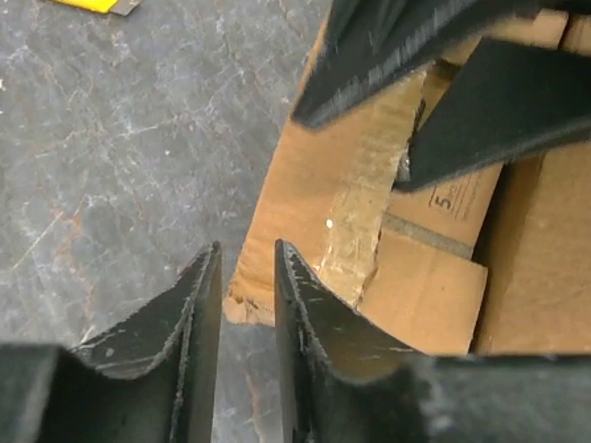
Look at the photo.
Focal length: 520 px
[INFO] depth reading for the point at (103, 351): 0.08 metres.
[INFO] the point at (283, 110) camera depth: 0.38 metres.
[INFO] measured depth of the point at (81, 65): 0.39 metres.
